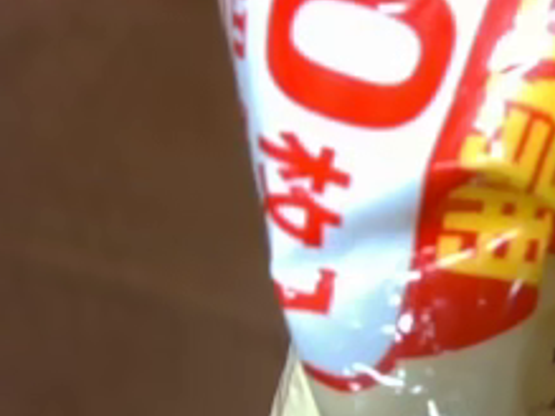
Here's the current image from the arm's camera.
From the lens, pixel (36, 31) is about 475 mm away.
Measured point to point, pixel (143, 219) and pixel (267, 313) are 81 mm apart.
From the camera's viewpoint, the farther of pixel (477, 338) and pixel (107, 84) is pixel (107, 84).
Pixel (107, 242) lies at roughly 395 mm from the camera.
The range from the camera to pixel (127, 313) is 373 mm.
Seen from the camera, pixel (267, 313) lies at a depth of 345 mm.
From the viewpoint of this photo, pixel (143, 219) is 392 mm away.
